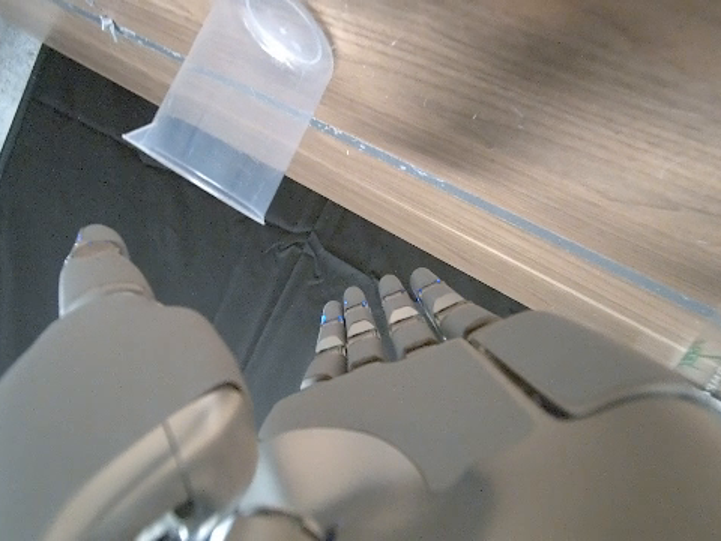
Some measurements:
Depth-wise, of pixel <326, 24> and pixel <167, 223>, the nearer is pixel <326, 24>.
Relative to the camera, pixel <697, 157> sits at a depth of 14 cm.
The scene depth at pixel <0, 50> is 67 cm.
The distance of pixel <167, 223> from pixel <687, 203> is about 68 cm.
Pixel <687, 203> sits 16 cm from the camera.
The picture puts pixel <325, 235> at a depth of 55 cm.
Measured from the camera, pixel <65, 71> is 70 cm away.
